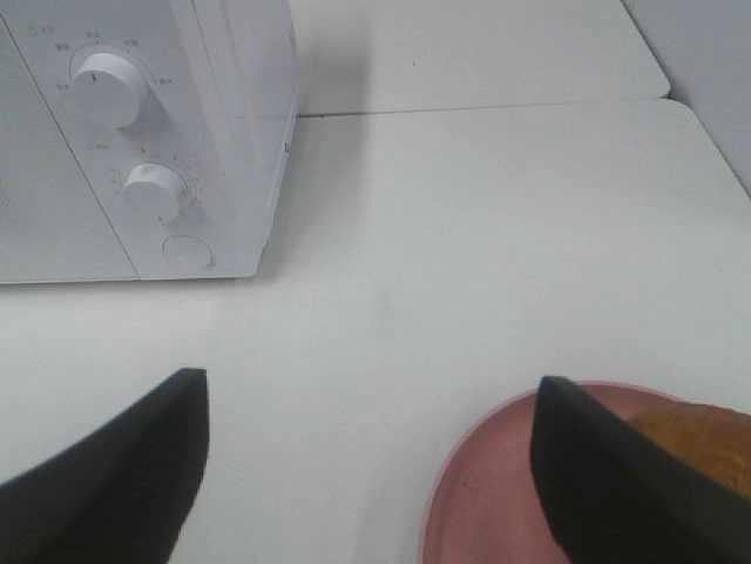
1. Gripper-to-pink plate seen at 487,492 alignment offset, please. Report lengths in cm.
6 centimetres right; 16 centimetres down.
2. Report the distance the pink plate seen at 487,492 lies ahead of the fingertips along the gripper's heading. Report lengths in cm.
15 centimetres.
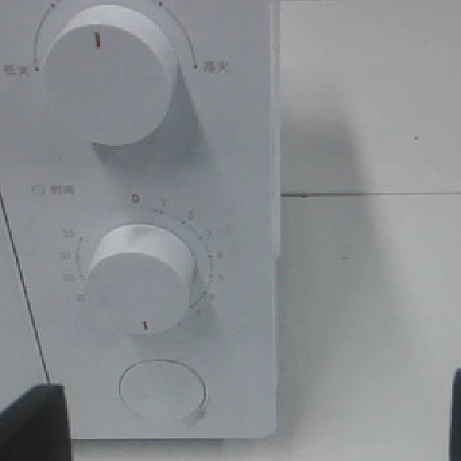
3. Report the distance the round button lies ahead of the fingertips along the gripper's heading. Report lengths in cm.
14 centimetres.
